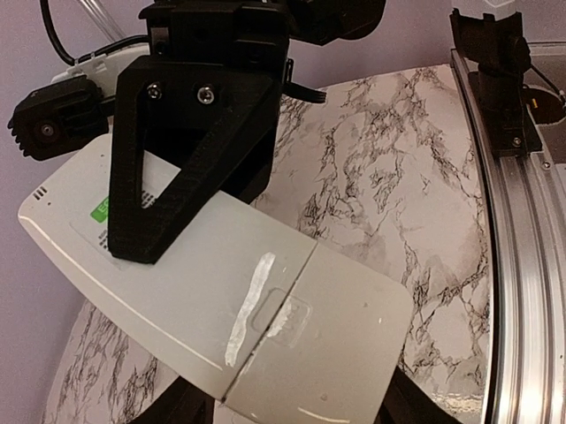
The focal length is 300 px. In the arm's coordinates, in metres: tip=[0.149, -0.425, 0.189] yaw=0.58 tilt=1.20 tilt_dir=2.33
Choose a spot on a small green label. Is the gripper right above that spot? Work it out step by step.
Small green label: at (99, 214)
Spot straight below the gripper: (291, 373)
Offset right in the picture ≈ -0.037 m
Offset up in the picture ≈ 0.034 m
Picture right, in the arm's axes = (cos(yaw), sin(yaw)) = (cos(0.58), sin(0.58)) = (0.836, 0.548)
Picture up, in the arm's axes = (-sin(yaw), cos(yaw)) = (-0.548, 0.836)
Move = offset right × picture right + offset up × picture up = -0.037 × (0.836, 0.548) + 0.034 × (-0.548, 0.836) = (-0.050, 0.008) m
Goal = tip + move = (0.149, -0.425) + (-0.050, 0.008) = (0.099, -0.417) m
Length of the move = √((-0.050)² + 0.008²) = 0.051 m
Lined up (within 0.02 m)? 0.051 ≥ 0.02, so no
